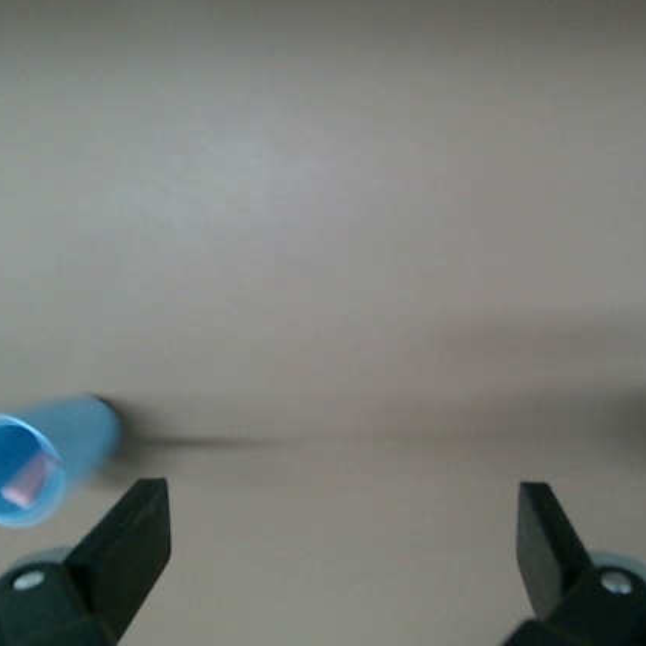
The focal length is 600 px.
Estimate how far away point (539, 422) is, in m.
0.498
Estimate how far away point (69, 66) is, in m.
0.508
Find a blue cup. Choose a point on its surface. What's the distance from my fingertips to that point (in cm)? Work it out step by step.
Where the fingertips would meet: at (349, 496), depth ≈ 16.4 cm
Blue cup: at (14, 462), depth ≈ 47.0 cm
Ahead = object depth - fingertip depth = 47.0 - 16.4 = 30.6 cm
Right of the fingertips ≈ -28.9 cm
Down from the fingertips ≈ 8.6 cm
Straight-line distance = sqrt(ahead^2 + right^2 + down^2) = sqrt(30.6^2 + (-28.9)^2 + 8.6^2) = 43.0 cm
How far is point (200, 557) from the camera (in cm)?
53.3
